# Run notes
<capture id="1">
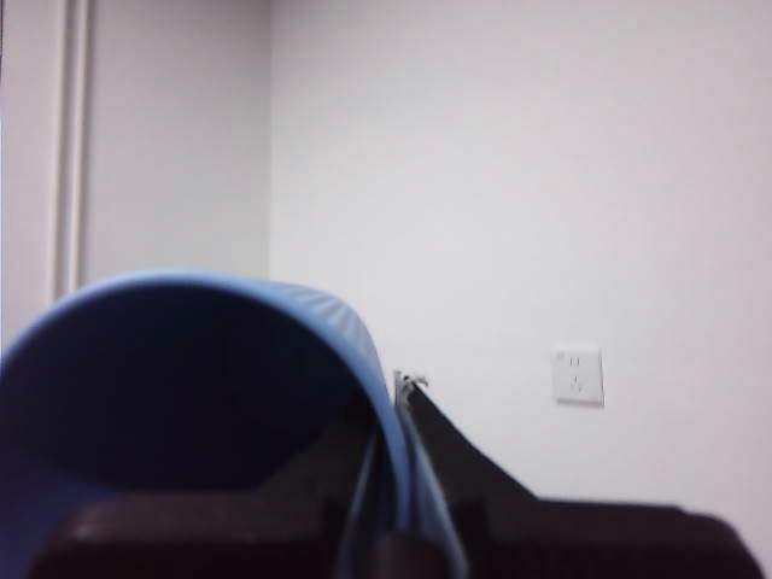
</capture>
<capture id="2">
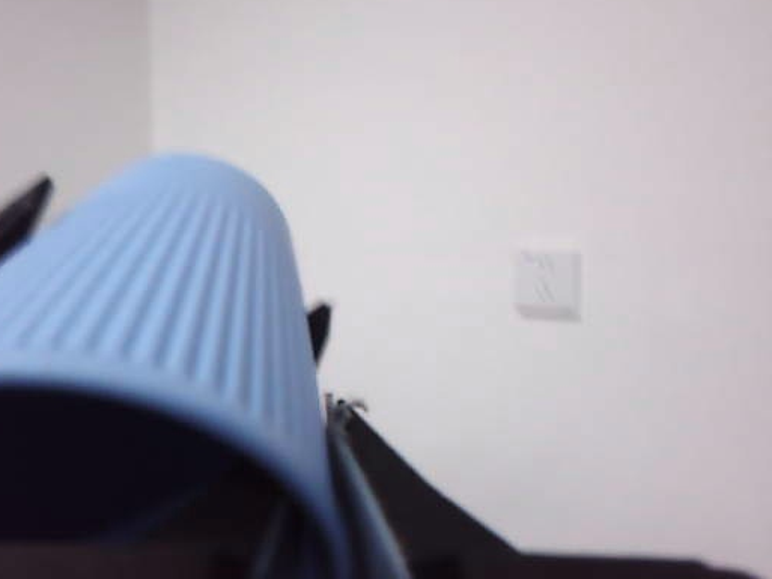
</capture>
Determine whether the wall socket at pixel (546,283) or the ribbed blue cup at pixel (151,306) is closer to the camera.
The ribbed blue cup
